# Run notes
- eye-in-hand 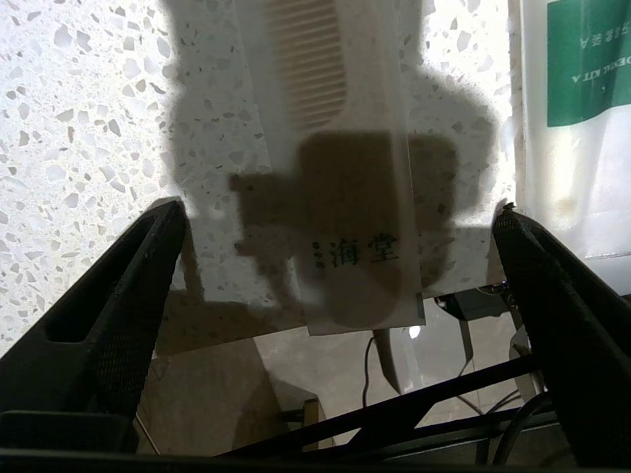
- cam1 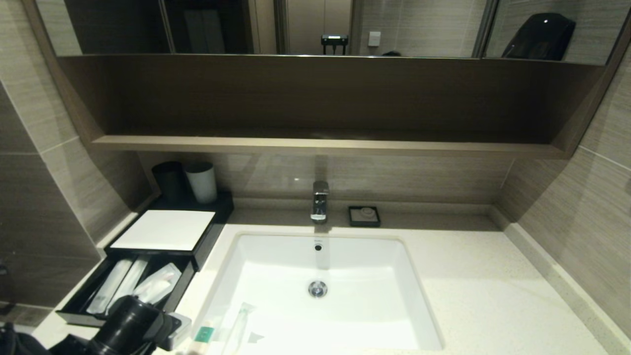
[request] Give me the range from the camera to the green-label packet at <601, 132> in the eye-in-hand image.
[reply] 4.3 inches
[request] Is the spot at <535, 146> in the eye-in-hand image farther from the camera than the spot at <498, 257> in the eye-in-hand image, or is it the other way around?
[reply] the spot at <498, 257> in the eye-in-hand image
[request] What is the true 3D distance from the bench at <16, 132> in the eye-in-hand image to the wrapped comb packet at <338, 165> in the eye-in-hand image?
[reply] 3.6 inches
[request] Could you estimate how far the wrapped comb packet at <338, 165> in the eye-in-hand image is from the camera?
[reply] 4.8 inches
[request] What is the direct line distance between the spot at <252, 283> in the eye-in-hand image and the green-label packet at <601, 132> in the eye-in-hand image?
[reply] 4.1 inches
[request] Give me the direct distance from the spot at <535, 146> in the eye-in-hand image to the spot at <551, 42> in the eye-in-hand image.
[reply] 1.0 inches
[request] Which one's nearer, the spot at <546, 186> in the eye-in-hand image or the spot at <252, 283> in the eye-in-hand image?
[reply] the spot at <546, 186> in the eye-in-hand image
